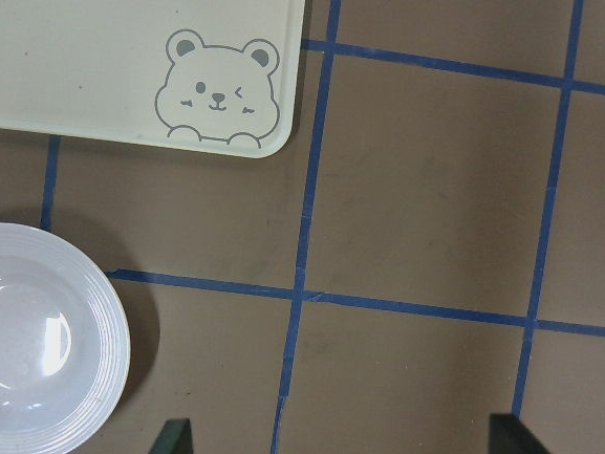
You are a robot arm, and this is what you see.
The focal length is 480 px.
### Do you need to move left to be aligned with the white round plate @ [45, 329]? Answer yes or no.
yes

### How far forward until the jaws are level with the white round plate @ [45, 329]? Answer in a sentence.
In the pointing direction, the distance still to close between the jaws and the white round plate @ [45, 329] is 0.302 meters.

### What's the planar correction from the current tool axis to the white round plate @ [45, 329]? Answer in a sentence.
In the gripper's own frame, pointing the fingers straight at the white round plate @ [45, 329] calls for a shift of 0.258 meters left and 0.045 meters down.

